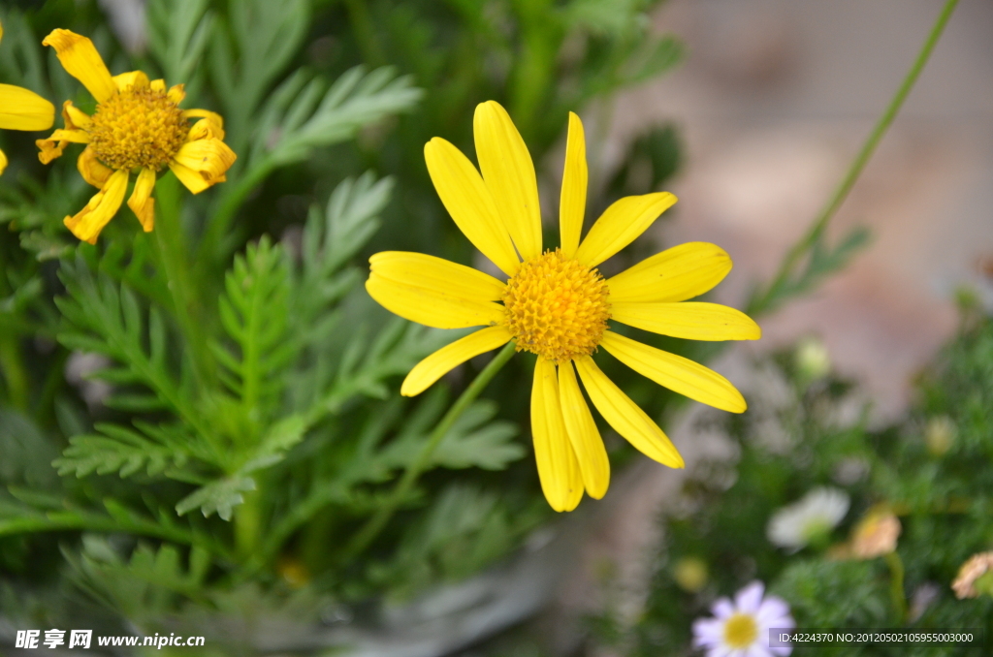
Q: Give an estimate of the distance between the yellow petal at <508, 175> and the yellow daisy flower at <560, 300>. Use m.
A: 0.018
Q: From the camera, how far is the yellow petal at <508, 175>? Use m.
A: 0.136
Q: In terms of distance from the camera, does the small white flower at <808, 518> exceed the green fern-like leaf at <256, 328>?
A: yes
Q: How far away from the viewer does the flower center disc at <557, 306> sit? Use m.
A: 0.137
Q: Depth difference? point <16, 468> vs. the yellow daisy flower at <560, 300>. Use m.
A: 0.030
